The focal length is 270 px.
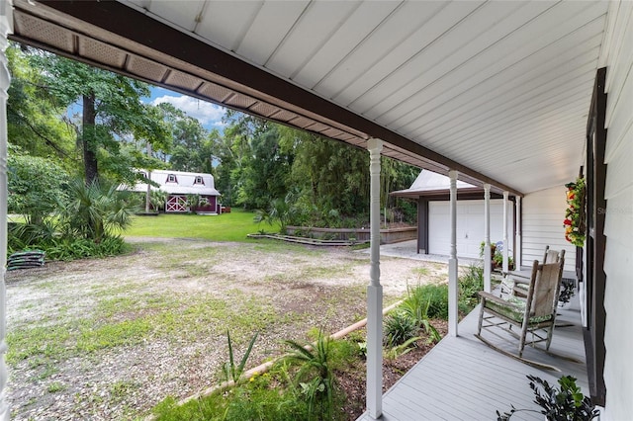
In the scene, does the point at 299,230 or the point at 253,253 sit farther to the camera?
the point at 299,230

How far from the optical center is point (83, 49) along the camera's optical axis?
3.28 ft

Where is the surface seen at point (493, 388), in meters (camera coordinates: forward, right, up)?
(2.43, 1.59, -1.61)

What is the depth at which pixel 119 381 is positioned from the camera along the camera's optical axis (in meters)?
2.62

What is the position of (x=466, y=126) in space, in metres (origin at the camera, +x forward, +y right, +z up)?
(2.31, 1.28, 0.71)

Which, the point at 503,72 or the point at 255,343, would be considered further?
the point at 255,343

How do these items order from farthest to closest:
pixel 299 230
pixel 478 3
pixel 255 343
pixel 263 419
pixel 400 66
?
pixel 299 230 → pixel 255 343 → pixel 263 419 → pixel 400 66 → pixel 478 3

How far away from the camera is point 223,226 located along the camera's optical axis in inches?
634

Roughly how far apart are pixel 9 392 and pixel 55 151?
921cm

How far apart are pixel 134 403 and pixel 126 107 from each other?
909 centimetres

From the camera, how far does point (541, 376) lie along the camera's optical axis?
8.65 feet

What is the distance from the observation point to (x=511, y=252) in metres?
8.20

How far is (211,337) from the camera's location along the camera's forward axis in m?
3.48

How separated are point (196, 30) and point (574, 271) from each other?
9912 mm

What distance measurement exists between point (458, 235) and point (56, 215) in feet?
39.9

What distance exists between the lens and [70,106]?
26.6 ft

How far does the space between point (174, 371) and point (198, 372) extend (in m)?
0.25

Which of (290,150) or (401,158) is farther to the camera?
(290,150)

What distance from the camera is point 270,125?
18.3 meters

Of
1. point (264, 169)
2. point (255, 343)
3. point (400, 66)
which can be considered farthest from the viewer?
point (264, 169)

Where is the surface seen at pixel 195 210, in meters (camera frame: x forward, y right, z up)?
(23.72, -10.63, 0.04)

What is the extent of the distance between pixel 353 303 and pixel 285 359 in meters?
2.21

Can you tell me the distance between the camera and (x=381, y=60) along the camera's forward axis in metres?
1.30
